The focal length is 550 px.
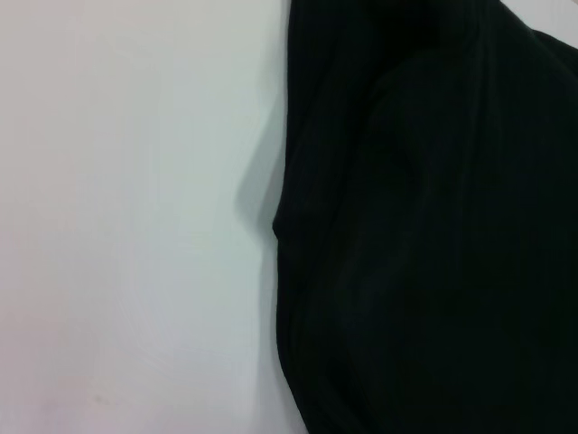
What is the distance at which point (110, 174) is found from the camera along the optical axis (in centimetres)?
17.6

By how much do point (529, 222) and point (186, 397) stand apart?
151mm

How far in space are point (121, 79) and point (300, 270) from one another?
0.09 metres

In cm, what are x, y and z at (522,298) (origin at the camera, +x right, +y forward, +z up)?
(9.6, 22.3, -3.1)

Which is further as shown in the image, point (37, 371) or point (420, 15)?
point (420, 15)

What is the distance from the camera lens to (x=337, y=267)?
184 mm

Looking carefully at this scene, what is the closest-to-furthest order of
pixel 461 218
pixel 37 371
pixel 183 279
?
pixel 37 371 → pixel 183 279 → pixel 461 218

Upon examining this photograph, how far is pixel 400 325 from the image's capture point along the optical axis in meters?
0.20

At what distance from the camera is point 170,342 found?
0.17 meters

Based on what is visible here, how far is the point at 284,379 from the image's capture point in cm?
18.7

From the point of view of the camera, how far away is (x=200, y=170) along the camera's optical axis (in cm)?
19.0

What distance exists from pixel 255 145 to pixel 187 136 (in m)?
0.03

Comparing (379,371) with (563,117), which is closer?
(379,371)

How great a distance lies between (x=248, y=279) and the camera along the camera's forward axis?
18.9 centimetres

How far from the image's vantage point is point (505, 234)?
221 millimetres

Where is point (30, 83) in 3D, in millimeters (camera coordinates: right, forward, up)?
(-78, 171, 42)

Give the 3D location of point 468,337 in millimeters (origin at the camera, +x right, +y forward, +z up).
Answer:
(70, 208, -44)

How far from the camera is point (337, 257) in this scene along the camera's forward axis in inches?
7.26

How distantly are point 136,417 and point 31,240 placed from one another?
6.0cm

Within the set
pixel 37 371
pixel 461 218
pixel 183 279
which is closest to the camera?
pixel 37 371

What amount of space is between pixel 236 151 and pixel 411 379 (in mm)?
102

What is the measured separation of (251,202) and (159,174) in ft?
0.11

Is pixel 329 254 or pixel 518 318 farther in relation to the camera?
pixel 518 318
